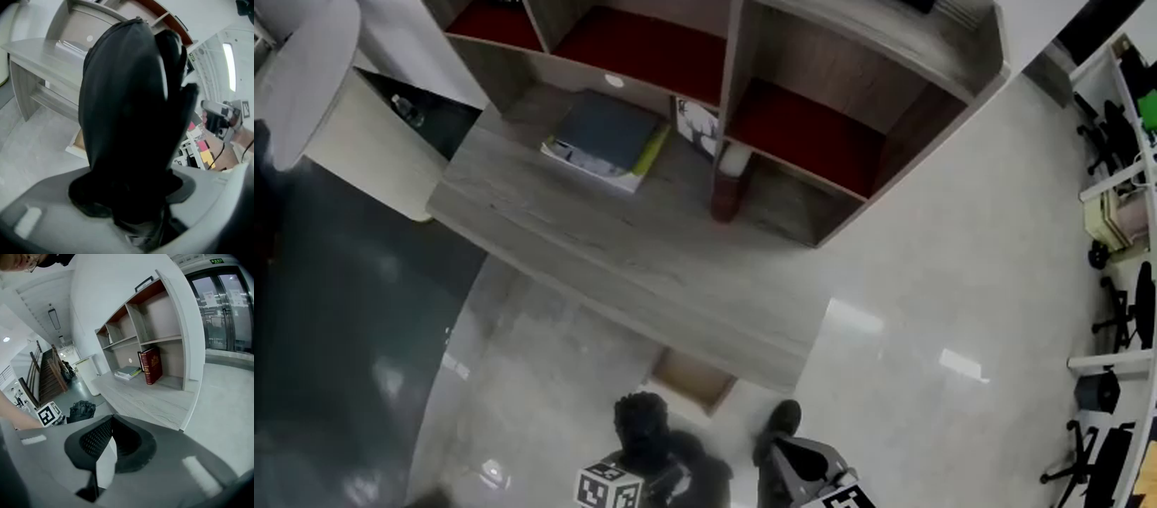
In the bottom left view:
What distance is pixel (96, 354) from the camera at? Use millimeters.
1590 millimeters, roughly.
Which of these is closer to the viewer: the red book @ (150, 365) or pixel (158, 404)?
pixel (158, 404)
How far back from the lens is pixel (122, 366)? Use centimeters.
Maybe 102.6 centimeters.
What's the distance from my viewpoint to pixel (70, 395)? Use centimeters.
Approximately 184.6 centimeters.
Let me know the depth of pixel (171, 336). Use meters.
It's 0.378 meters away.
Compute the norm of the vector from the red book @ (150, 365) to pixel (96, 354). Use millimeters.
Best guess: 1507 millimeters.
